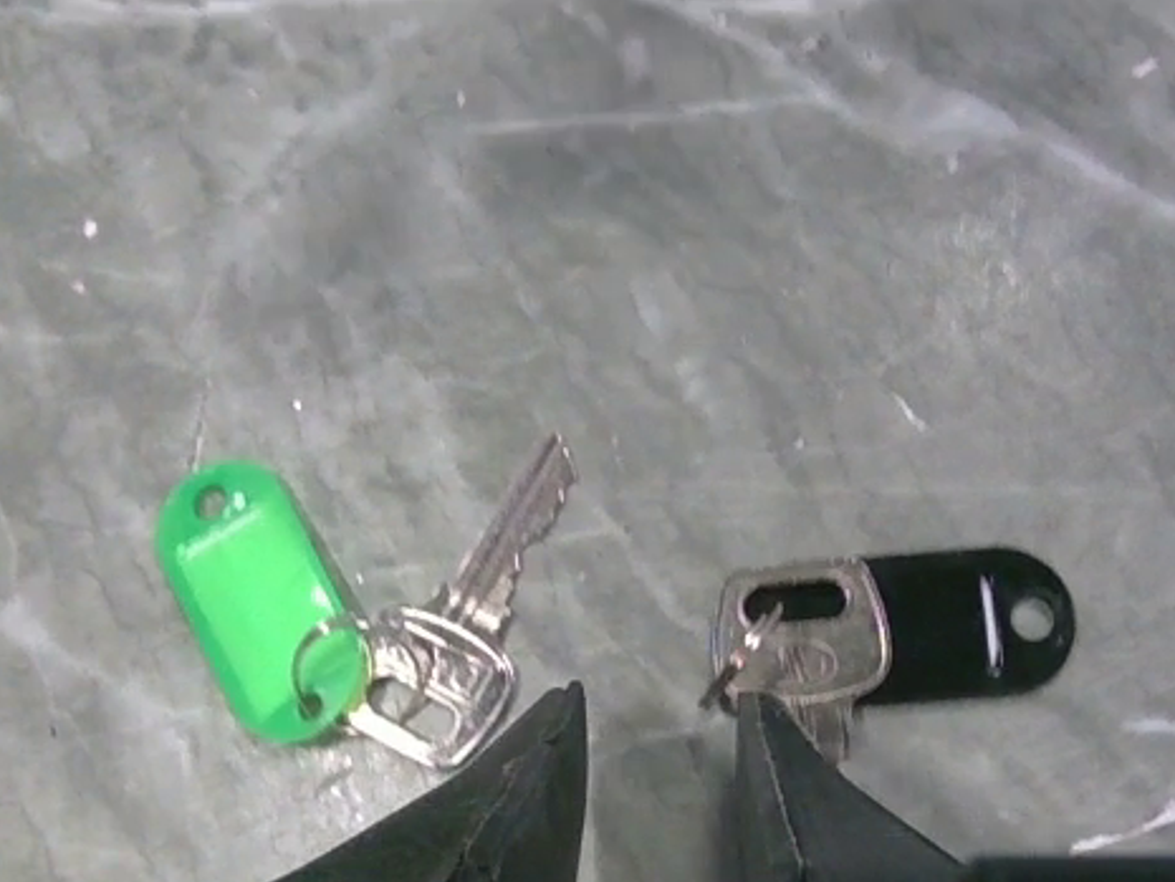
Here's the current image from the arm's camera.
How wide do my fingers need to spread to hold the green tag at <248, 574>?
Something like 2.3 cm.
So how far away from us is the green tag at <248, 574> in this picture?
Estimated at 16.7 cm.
